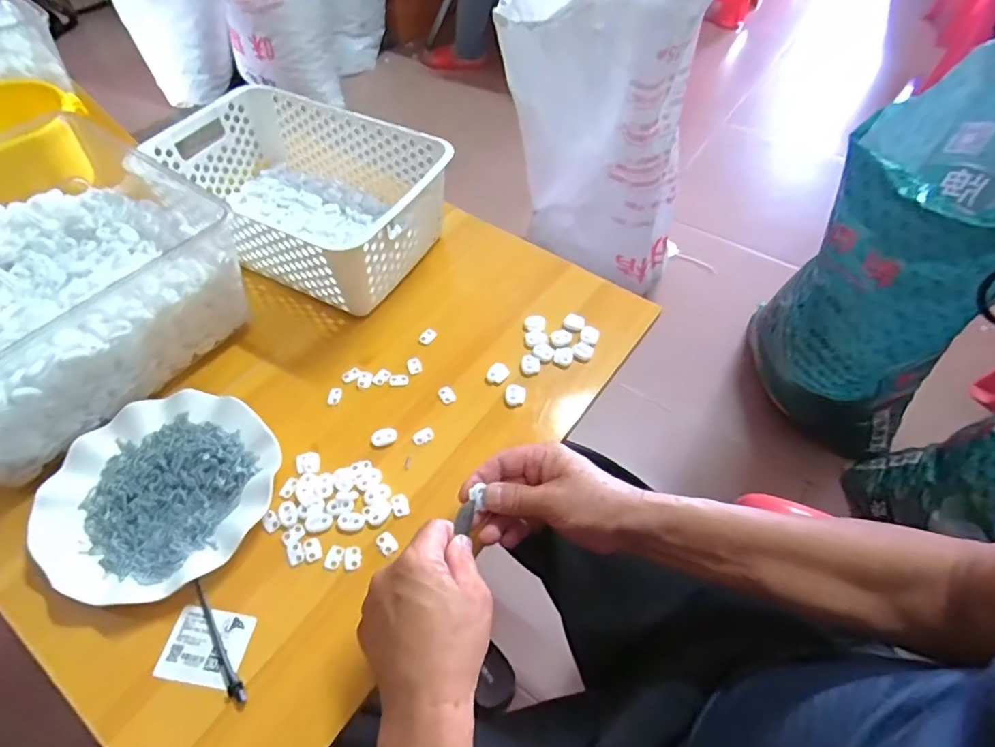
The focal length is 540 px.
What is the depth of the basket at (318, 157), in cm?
62.4
